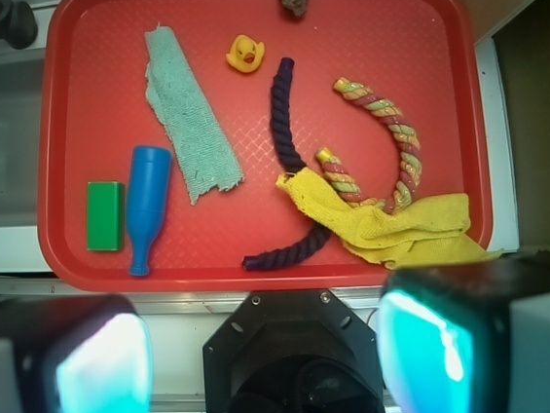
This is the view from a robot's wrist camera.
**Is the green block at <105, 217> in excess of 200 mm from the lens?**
yes

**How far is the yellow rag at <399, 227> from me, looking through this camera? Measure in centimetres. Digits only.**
28.0

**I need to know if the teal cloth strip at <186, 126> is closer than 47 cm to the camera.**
yes

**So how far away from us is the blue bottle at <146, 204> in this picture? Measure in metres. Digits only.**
0.267

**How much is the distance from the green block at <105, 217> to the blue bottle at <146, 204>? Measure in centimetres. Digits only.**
4.1

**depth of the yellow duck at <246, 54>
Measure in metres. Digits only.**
0.289

